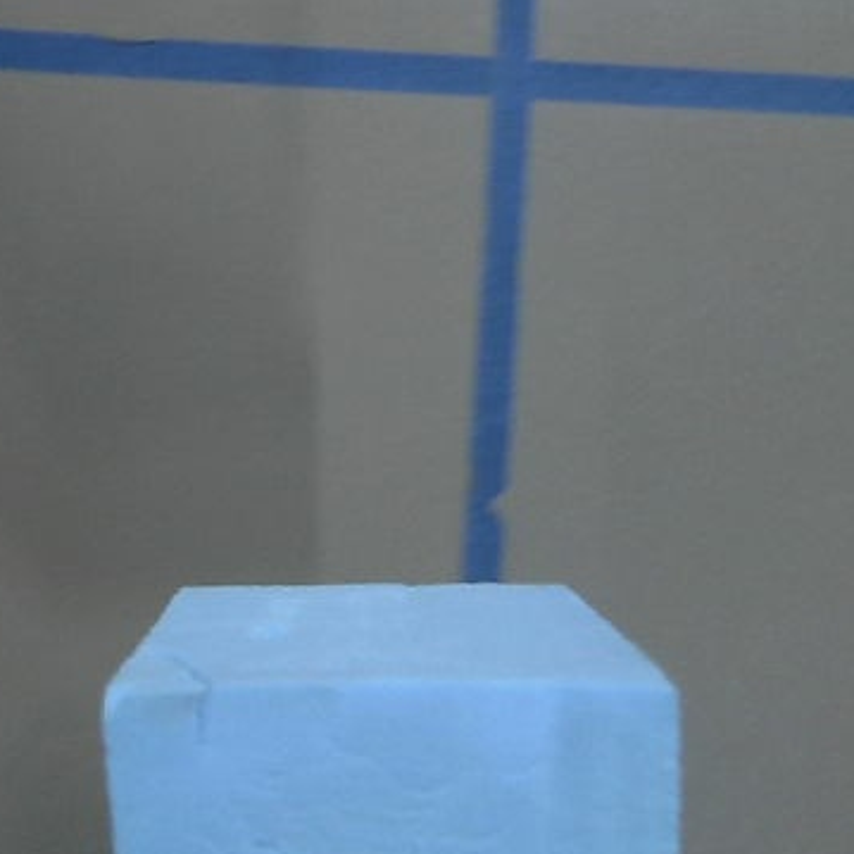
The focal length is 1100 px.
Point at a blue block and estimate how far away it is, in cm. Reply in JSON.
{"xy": [315, 726], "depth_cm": 12.6}
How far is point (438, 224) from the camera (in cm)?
26.7
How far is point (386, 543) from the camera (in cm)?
26.2
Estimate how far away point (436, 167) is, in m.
0.267
